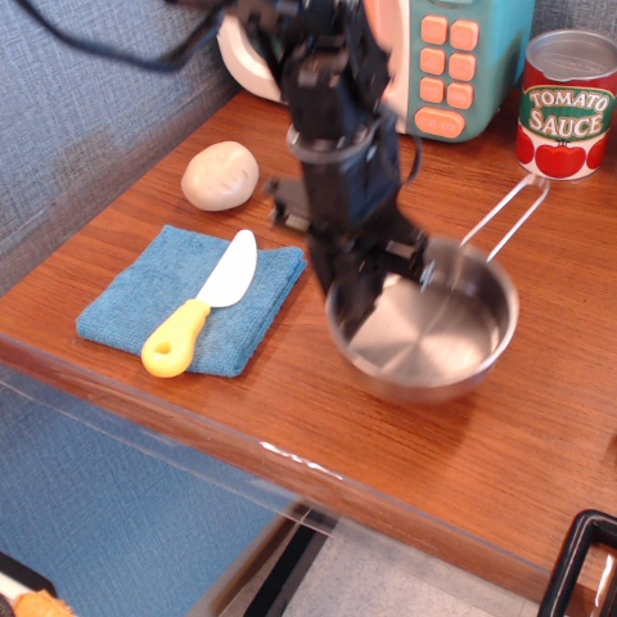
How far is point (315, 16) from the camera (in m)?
0.292
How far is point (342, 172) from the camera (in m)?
0.363
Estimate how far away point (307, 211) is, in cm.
39.8
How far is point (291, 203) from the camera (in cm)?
40.6
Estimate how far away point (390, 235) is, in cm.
37.7
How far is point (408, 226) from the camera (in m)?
0.381
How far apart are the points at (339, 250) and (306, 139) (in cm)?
7.2
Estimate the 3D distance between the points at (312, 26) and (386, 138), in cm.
9.0
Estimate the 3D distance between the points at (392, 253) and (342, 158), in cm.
6.2
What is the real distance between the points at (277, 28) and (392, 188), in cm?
11.4
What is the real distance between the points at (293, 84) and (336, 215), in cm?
7.0
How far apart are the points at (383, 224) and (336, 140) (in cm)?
5.0
